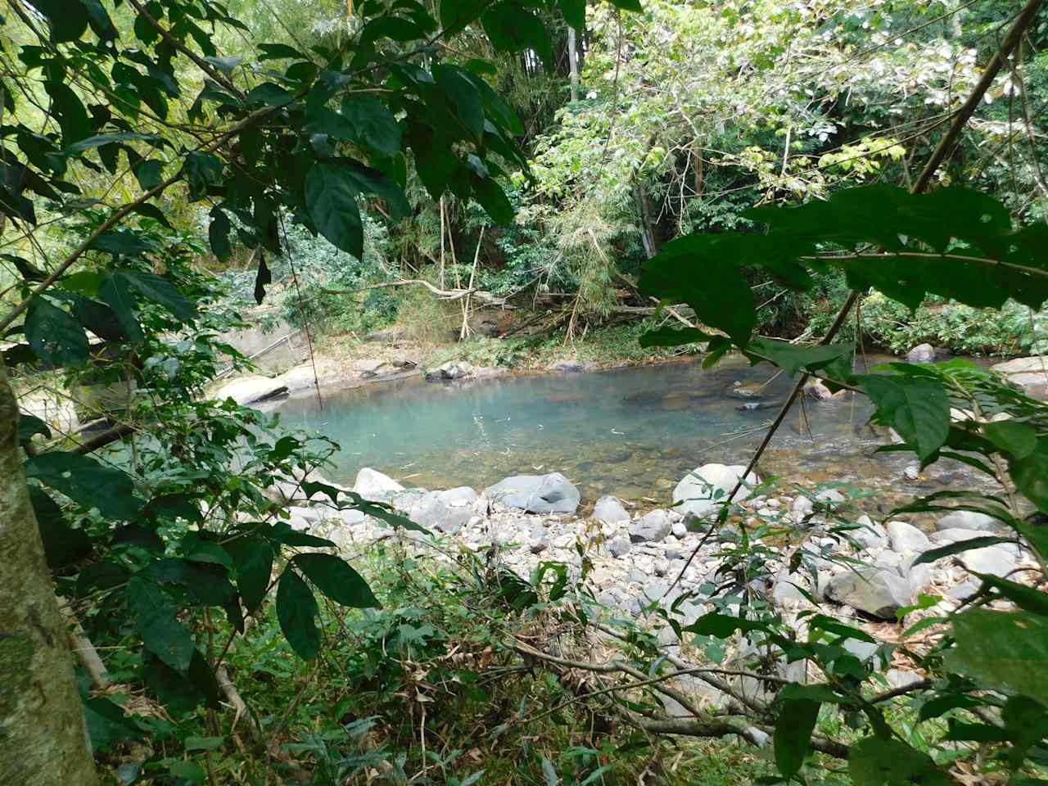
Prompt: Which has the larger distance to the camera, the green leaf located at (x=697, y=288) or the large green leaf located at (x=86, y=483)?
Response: the large green leaf

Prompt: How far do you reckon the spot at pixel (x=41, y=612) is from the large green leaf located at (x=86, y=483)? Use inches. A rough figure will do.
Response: about 8 in

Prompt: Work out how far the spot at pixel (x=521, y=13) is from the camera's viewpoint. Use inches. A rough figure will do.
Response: about 41 in

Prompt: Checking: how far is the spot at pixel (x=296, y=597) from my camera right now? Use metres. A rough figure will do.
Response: about 1.01 m

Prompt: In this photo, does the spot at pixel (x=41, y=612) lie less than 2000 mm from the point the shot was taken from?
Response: yes

